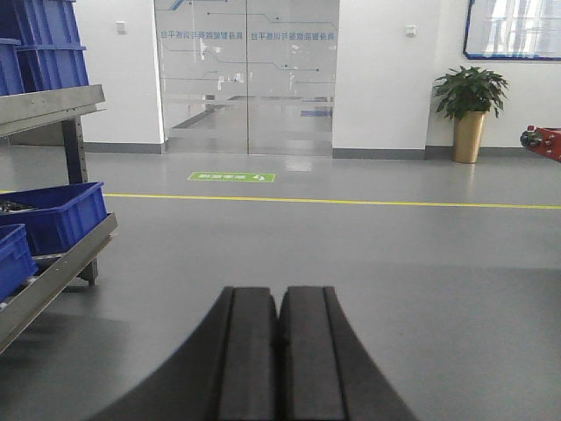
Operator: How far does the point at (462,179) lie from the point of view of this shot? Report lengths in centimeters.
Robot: 366.9 centimeters, roughly.
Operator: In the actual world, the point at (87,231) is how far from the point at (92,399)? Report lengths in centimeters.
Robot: ~63.4 centimeters
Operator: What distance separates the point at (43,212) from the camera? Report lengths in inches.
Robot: Around 59.7 inches.
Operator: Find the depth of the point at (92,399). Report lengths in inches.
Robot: Around 51.7 inches.
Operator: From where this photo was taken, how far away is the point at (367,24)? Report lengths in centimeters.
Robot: About 407.5 centimeters from the camera.
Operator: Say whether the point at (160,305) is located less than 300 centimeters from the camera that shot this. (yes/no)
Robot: yes
